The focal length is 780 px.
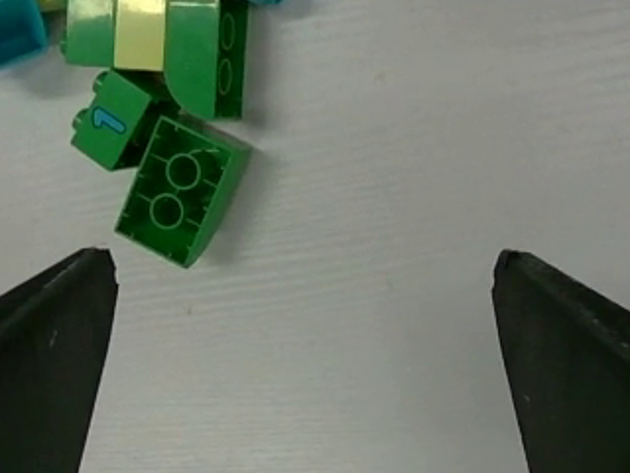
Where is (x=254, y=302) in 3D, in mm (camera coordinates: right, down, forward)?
(-23, 25, 299)

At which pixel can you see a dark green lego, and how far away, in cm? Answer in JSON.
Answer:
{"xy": [184, 192], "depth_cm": 27.9}

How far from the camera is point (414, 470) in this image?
295mm

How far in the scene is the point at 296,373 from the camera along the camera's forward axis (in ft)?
0.983

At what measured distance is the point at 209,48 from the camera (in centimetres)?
25.5

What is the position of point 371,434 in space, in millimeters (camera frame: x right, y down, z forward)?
(21, 73, 297)

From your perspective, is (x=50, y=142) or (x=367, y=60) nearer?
(x=367, y=60)

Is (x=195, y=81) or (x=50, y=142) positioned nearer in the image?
(x=195, y=81)

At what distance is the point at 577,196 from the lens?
10.51 inches

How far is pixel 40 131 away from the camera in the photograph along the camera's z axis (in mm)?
308

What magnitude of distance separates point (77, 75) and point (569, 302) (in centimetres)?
23.9

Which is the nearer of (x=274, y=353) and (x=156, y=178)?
(x=156, y=178)

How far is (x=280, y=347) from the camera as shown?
11.79 inches

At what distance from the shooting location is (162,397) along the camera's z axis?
31.4 cm

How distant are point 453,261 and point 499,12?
8.8 cm

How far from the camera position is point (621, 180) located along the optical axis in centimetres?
26.3

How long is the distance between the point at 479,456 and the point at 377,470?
0.125ft

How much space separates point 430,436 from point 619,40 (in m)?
0.155
